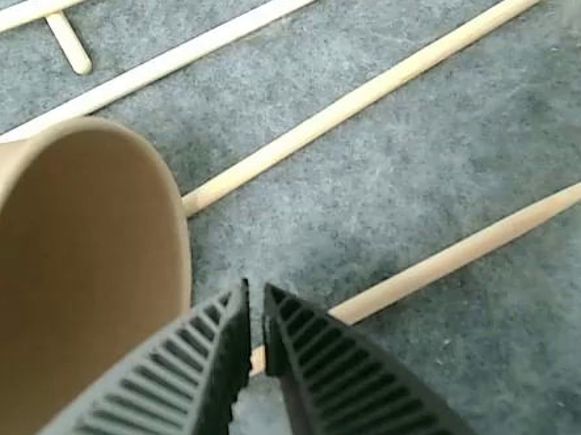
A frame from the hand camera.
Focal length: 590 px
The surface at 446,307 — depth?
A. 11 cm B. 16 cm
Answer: B.
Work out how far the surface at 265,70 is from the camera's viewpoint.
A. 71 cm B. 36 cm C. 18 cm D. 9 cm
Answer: C.
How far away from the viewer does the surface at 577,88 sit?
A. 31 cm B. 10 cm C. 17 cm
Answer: C.
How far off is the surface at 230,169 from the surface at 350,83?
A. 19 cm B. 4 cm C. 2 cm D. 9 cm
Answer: B.
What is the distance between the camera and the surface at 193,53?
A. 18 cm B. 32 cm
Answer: A.
